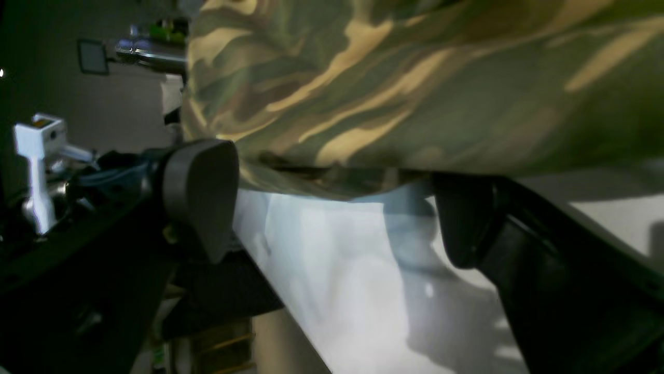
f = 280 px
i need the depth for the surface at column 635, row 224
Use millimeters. 80 millimeters.
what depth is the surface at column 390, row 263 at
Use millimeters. 172 millimeters.
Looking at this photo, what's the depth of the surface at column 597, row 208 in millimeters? 86 millimeters.
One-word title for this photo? Camouflage
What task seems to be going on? A gripper seems to be handling a piece of camouflage fabric over a pale surface.
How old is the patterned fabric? I can't tell its age from the photo.
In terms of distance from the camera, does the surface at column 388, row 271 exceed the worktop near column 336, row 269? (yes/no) No.
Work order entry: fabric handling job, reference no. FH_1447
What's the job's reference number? FH_1447
